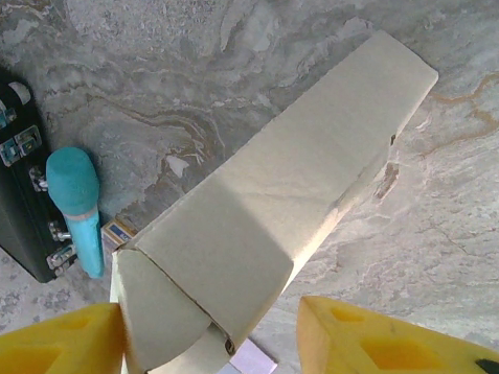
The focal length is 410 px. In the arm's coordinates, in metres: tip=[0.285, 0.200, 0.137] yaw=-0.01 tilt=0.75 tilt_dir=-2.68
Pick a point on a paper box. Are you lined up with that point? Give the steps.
Paper box: pixel (202, 273)
Spot straight below the gripper: (212, 318)
Gap right in the picture: about -0.004 m
Gap up in the picture: about 0.013 m
Picture right, in the arm's axes = (cos(yaw), sin(yaw)) = (cos(-0.01), sin(-0.01)) = (1.000, -0.010)
Picture up, in the arm's axes = (-sin(yaw), cos(yaw)) = (0.010, 1.000)
Move = gap right * picture right + gap up * picture up = -0.004 * (1.000, -0.010) + 0.013 * (0.010, 1.000) = (-0.004, 0.013) m
New position = tip + move = (0.285, 0.200) + (-0.004, 0.013) = (0.281, 0.213) m
Distance to move = sqrt((-0.004)^2 + 0.013^2) = 0.014 m
Lined up (within 0.02 m)? 0.014 < 0.02, so yes
